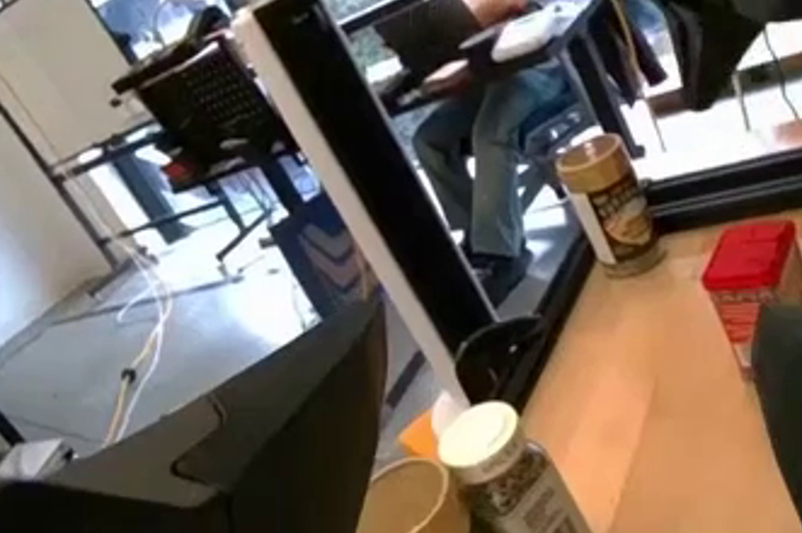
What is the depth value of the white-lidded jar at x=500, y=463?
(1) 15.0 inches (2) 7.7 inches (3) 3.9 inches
(1)
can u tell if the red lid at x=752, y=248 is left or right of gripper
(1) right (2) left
(1)
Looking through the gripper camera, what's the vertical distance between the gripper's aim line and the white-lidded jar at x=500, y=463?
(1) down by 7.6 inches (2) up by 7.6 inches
(1)
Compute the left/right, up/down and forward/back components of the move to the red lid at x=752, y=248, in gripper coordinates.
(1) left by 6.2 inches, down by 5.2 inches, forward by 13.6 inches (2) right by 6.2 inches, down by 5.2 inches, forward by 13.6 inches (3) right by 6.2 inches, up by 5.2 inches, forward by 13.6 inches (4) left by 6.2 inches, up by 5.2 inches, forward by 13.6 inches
(2)
